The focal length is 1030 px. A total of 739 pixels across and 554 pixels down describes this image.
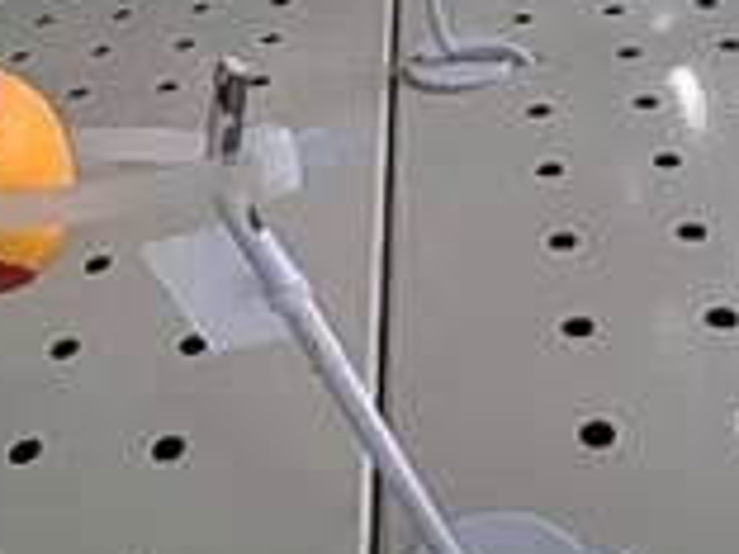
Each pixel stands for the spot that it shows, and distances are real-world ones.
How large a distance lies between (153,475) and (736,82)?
192mm

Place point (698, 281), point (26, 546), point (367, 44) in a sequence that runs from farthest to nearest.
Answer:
1. point (367, 44)
2. point (698, 281)
3. point (26, 546)

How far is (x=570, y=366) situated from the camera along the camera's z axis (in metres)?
0.208

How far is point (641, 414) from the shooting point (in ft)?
0.647

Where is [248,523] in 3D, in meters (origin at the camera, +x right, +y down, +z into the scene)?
(-0.022, 0.044, 0.188)

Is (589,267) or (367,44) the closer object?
(589,267)

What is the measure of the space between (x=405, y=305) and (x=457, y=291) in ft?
0.040

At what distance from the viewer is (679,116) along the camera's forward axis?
276 mm

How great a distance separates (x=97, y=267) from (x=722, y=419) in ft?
0.481

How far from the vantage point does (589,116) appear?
0.280 meters

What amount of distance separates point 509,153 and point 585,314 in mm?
65

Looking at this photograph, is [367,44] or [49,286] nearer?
[49,286]

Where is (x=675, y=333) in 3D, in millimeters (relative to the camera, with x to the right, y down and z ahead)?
(62, 11, 212)

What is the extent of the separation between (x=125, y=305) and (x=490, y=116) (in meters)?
0.114

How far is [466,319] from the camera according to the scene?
0.729 feet

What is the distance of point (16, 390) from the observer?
0.219 m

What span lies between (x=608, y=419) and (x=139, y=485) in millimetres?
89

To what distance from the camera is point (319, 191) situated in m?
0.267

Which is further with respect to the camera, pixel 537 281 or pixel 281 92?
pixel 281 92

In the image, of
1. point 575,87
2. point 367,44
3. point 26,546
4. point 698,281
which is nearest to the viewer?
point 26,546

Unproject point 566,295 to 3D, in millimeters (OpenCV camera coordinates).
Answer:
(42, 4, 225)

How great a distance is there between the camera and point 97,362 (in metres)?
0.223

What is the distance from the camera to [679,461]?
7.39 inches
